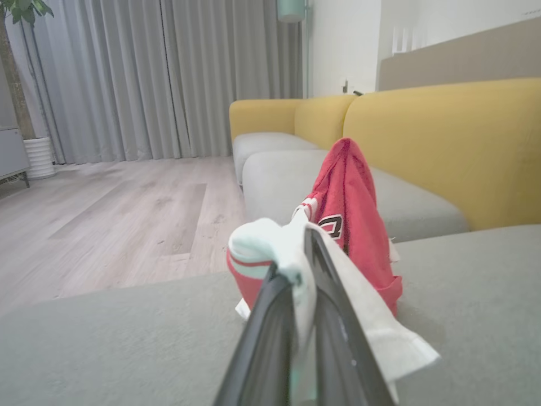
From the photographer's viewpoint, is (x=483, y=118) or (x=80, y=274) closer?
(x=483, y=118)

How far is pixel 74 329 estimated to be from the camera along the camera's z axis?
0.317 metres

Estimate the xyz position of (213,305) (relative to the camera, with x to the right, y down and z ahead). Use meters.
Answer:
(-0.067, 0.123, 0.332)

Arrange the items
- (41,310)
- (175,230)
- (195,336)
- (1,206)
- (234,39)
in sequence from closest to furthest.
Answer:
(195,336)
(41,310)
(175,230)
(1,206)
(234,39)

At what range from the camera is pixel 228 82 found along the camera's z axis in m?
3.359

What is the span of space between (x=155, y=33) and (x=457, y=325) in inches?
146.86

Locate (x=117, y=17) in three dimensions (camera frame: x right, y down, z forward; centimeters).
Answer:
(-157.5, -191.5, 302.5)

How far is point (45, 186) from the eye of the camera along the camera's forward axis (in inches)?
94.13

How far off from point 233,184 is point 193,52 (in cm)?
188.4

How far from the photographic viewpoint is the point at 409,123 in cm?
100.1

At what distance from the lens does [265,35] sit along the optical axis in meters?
3.271

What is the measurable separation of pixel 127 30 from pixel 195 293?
11.842 feet

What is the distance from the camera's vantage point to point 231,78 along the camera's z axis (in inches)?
132.10

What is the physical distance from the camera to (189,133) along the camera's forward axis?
11.334 feet

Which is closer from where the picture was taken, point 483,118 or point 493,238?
point 493,238

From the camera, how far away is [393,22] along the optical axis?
5.401ft

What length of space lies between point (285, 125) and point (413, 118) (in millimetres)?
1886

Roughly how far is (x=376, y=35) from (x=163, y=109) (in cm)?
249.6

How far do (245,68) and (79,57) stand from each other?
1730 mm

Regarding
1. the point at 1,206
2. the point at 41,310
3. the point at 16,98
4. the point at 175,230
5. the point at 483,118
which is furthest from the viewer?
the point at 16,98

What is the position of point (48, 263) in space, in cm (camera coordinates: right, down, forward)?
(-91.5, 25.1, 119.9)

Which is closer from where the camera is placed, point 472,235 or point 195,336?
point 195,336

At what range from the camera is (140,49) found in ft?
10.290
